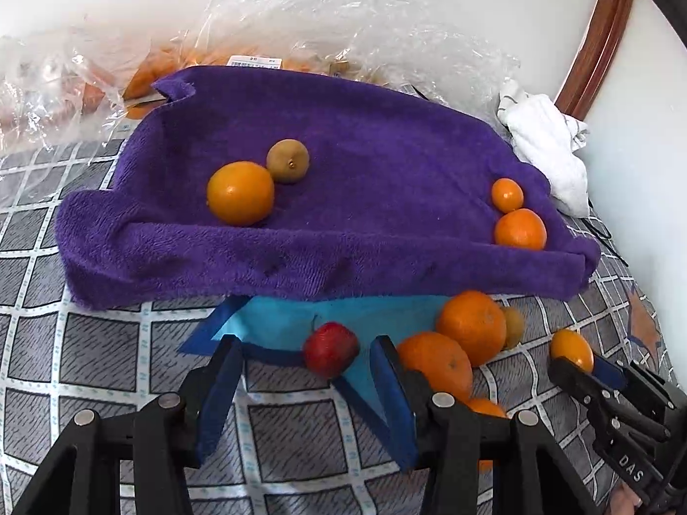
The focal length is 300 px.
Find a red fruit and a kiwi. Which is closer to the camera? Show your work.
Red fruit: pixel (330, 350), depth ≈ 11.4 cm
Kiwi: pixel (288, 156), depth ≈ 16.8 cm
Comparison: 11.4 < 16.8
Closer to the camera: red fruit
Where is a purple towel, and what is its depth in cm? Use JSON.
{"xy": [392, 211], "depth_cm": 19.0}
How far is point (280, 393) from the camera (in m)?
0.115
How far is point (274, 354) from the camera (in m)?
0.125
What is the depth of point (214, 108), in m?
0.215
